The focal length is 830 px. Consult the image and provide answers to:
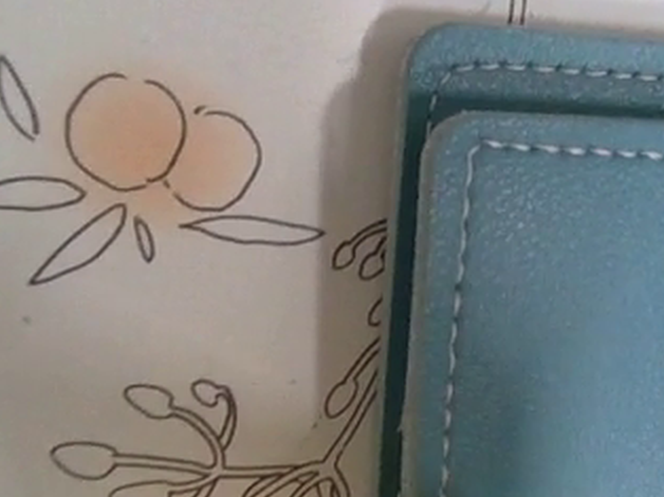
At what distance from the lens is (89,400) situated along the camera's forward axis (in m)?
0.083

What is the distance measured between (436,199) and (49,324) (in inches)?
1.51

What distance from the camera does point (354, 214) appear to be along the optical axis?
0.282ft

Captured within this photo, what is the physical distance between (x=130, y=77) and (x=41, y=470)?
39 mm

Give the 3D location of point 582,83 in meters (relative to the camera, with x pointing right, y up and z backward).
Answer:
(0.025, 0.017, -0.082)

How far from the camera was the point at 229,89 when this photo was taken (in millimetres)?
80

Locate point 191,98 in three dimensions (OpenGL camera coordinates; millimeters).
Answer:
(-13, 14, -80)

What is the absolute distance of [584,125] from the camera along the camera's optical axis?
3.00 inches

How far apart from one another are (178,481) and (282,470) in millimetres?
11

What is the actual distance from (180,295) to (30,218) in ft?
0.050

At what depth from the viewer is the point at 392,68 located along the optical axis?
83mm

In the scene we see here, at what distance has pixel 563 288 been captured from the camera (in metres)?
0.080

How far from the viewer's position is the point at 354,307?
88 mm

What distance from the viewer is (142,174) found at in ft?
0.263

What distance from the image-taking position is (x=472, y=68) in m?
0.081

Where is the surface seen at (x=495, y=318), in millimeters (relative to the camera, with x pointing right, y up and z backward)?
(16, -7, -79)

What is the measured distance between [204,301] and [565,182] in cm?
3.7
